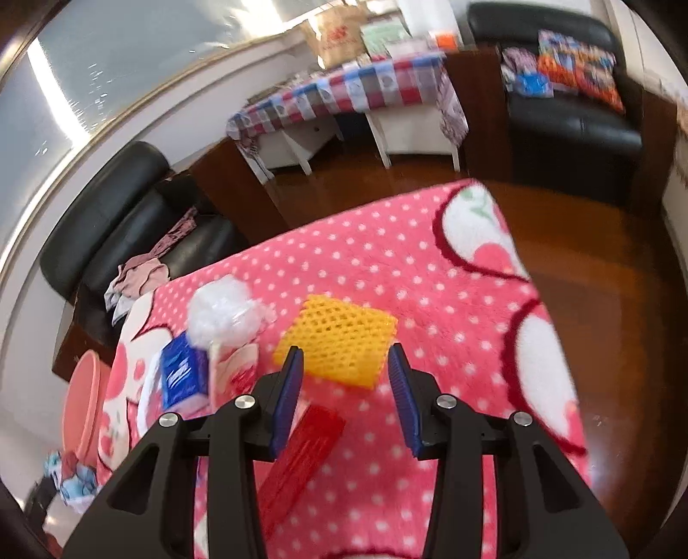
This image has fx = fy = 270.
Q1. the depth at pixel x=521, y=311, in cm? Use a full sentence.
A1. Looking through the camera, pixel x=521, y=311 is about 13.6 cm away.

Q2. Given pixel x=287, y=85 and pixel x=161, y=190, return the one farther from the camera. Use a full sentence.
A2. For pixel x=287, y=85 versus pixel x=161, y=190, the deeper object is pixel x=287, y=85.

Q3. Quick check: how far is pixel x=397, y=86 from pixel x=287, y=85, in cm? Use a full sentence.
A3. Pixel x=287, y=85 lies at a distance from pixel x=397, y=86 of about 75.5 cm.

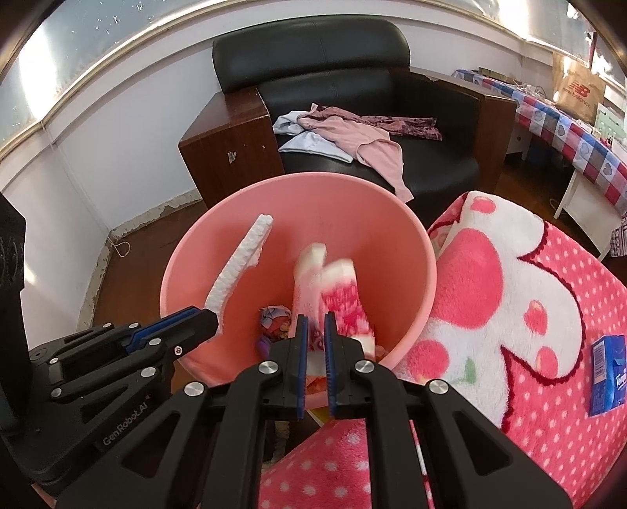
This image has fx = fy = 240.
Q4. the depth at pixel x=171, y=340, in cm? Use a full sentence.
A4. Looking through the camera, pixel x=171, y=340 is about 10.7 cm away.

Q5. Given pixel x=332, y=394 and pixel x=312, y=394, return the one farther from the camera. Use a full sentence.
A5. For pixel x=332, y=394 versus pixel x=312, y=394, the deeper object is pixel x=312, y=394.

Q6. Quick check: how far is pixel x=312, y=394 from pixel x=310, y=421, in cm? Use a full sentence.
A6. Pixel x=310, y=421 lies at a distance from pixel x=312, y=394 of about 48.6 cm.

